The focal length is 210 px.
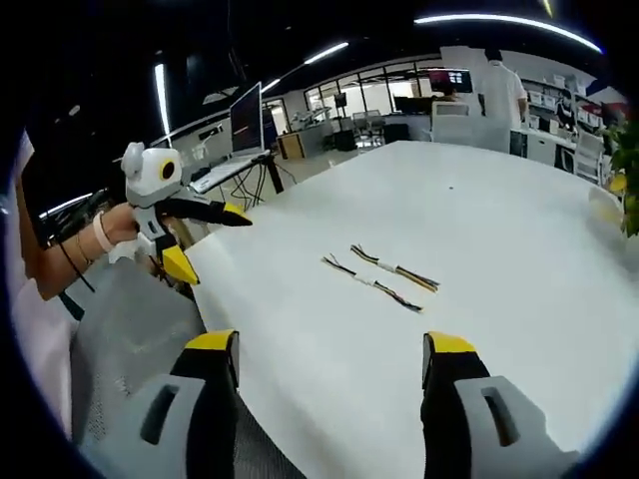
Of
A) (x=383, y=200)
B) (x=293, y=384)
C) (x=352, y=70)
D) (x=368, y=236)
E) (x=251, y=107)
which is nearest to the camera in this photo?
(x=293, y=384)

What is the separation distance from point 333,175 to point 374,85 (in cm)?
570.8

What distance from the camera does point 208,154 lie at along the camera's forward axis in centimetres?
471.7

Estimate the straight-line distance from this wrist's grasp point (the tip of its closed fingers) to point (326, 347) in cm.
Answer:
11.3

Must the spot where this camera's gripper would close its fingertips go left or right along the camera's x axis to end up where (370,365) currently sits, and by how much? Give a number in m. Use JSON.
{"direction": "right", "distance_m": 0.035}

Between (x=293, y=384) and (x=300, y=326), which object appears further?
(x=300, y=326)

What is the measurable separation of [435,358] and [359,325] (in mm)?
166

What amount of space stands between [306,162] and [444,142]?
399.2 centimetres

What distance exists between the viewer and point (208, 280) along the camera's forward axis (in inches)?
14.80

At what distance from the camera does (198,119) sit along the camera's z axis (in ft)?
13.853

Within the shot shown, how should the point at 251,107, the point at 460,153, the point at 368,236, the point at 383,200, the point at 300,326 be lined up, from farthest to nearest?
1. the point at 460,153
2. the point at 251,107
3. the point at 383,200
4. the point at 368,236
5. the point at 300,326

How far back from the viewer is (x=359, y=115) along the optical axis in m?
4.880

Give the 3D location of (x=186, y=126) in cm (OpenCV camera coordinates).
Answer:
(-381.8, -316.3, 409.6)

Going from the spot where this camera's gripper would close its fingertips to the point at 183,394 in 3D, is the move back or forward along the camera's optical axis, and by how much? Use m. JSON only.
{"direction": "back", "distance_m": 0.081}

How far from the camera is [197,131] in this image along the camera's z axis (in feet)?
14.201

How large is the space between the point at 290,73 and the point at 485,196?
580.7cm

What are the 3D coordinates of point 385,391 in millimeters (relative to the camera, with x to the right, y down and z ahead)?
(58, 145, 161)

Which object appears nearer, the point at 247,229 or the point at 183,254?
the point at 183,254

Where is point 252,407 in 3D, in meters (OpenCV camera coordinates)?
(-0.082, 0.181, 0.166)

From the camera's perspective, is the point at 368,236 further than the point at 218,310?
Yes

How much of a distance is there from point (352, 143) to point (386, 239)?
4872mm

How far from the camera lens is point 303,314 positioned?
26.7 cm

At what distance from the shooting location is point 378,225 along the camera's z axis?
0.398 m

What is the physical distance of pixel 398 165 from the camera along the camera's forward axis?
68.7cm

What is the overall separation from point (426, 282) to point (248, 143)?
2.372ft

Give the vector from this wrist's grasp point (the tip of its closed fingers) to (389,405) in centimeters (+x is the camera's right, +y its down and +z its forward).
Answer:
(4.8, 9.9, 1.9)

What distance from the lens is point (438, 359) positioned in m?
0.074
